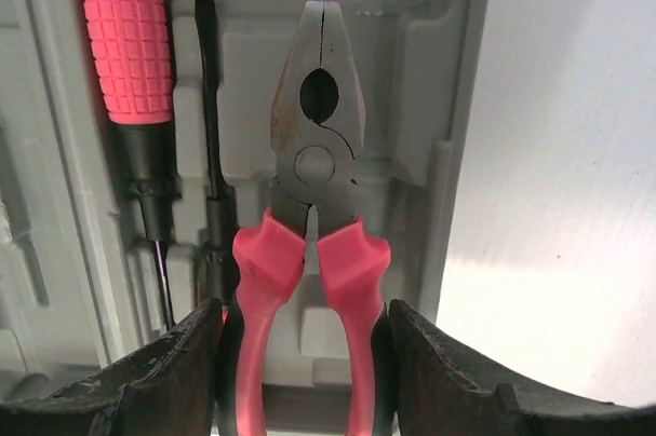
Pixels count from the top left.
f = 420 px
1. Looking from the grey plastic case at pixel 62,291 in the image, is the pliers at pixel 318,110 up or down?
up
2. Assuming the gripper stays put, which way should the grey plastic case at pixel 62,291 be moved to align with it? Answer left or right.
right
3. For the pliers at pixel 318,110 to end up at the grey plastic case at pixel 62,291, does it shift right or left?
left
4. Does moving the grey plastic case at pixel 62,291 to where the pliers at pixel 318,110 is mean moving it farther from the camera or closer to the camera?
closer
